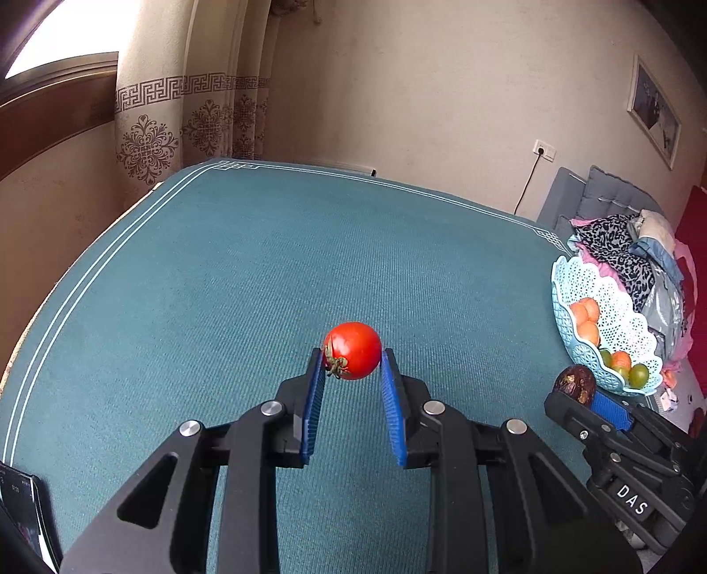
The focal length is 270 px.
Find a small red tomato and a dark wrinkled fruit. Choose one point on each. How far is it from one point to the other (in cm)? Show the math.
Small red tomato: at (352, 345), depth: about 11.7 cm
Dark wrinkled fruit: at (575, 381), depth: about 11.9 cm
Gap across the image: about 14.4 cm
Depth gap = 11.9 - 11.7 = 0.2 cm
Straight-line distance = sqrt(gap across the image^2 + depth gap^2) = sqrt(14.4^2 + 0.2^2) = 14.4 cm
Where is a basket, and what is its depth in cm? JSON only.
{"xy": [575, 280], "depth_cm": 28.5}
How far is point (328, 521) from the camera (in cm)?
10.8
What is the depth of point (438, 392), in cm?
18.1
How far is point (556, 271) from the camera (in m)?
0.252
